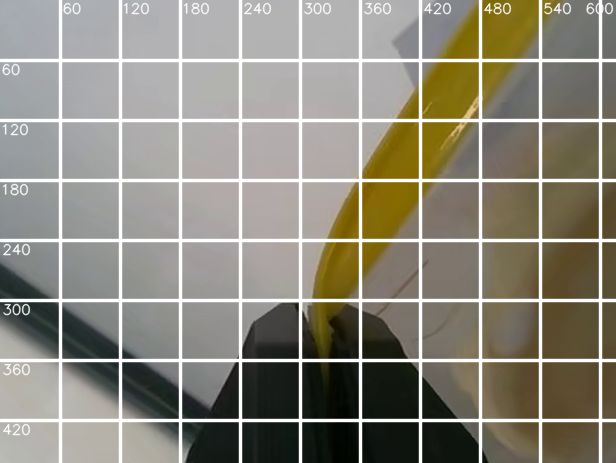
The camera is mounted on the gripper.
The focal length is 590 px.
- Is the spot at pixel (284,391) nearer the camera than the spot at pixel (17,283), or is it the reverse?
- the spot at pixel (284,391)
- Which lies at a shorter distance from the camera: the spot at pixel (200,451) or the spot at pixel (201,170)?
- the spot at pixel (200,451)
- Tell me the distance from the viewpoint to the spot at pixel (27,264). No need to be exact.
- roughly 73 cm
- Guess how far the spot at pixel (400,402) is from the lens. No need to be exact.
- roughly 7 cm
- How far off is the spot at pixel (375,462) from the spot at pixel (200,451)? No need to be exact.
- roughly 2 cm
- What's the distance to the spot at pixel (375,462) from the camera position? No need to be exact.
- roughly 6 cm
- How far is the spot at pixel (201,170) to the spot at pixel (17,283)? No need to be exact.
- roughly 28 cm
